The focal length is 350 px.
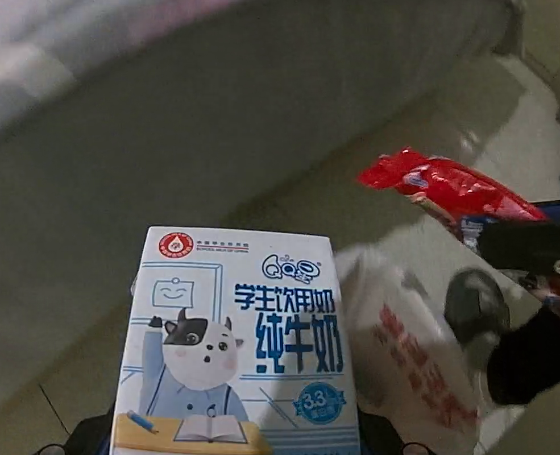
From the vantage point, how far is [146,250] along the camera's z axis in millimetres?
104

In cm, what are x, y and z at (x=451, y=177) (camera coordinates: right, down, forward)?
(6.3, -2.1, 11.8)

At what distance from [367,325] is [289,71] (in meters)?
0.29

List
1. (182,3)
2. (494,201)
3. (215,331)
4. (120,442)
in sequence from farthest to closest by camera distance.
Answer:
(182,3)
(494,201)
(215,331)
(120,442)

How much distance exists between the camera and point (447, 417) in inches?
10.69

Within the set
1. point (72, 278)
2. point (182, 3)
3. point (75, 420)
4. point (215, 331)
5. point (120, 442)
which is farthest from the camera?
point (75, 420)

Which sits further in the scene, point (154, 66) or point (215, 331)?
point (154, 66)

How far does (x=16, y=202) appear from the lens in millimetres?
130

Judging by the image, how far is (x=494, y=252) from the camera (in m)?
0.11

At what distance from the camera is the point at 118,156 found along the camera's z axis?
0.17 meters

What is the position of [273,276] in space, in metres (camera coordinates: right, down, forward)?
(-0.002, 0.015, 0.106)

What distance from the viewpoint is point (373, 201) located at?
605mm

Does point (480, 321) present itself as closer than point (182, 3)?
No

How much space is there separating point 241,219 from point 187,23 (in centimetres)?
43.6

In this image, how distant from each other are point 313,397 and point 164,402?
0.04 metres

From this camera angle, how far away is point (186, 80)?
0.17 metres

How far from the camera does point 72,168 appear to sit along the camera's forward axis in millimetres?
148

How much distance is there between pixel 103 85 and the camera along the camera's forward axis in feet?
0.43

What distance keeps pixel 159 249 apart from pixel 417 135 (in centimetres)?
71.0

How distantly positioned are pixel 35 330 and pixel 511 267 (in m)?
0.29

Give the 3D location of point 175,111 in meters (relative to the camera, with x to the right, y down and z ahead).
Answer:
(-0.054, -0.065, 0.178)

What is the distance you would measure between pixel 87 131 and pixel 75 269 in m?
0.11

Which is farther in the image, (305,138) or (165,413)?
(305,138)
